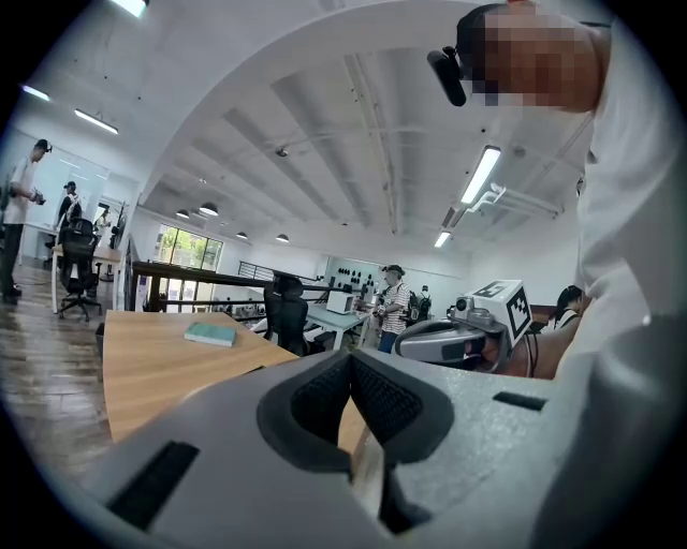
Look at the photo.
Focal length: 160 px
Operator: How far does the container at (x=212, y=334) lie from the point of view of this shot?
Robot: The container at (x=212, y=334) sits about 65.1 cm away.
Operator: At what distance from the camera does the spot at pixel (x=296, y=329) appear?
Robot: 121.2 cm from the camera.
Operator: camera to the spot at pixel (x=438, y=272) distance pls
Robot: Depth: 513.7 cm.
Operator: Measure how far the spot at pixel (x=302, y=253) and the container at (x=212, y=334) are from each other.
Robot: Roughly 557.6 cm in a straight line.
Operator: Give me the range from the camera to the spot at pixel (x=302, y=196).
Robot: 494.4 cm.
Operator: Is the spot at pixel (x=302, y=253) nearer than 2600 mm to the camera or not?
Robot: No.
